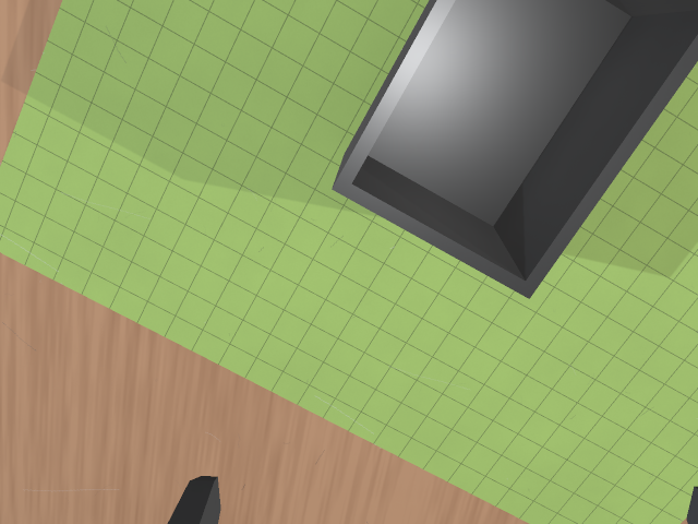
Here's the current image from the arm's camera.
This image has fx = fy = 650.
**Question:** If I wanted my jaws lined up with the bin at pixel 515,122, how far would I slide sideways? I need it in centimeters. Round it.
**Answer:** Right: 6 cm.

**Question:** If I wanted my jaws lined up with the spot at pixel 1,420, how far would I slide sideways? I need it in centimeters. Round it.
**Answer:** Left: 23 cm.

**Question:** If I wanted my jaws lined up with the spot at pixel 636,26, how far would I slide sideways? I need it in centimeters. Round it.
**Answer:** Right: 11 cm.

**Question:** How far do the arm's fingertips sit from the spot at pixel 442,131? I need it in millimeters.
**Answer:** 261 mm.

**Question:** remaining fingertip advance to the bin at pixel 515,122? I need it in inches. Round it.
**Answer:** 10 in.

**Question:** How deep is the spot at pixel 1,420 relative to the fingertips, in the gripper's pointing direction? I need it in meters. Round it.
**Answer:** 0.26 m.

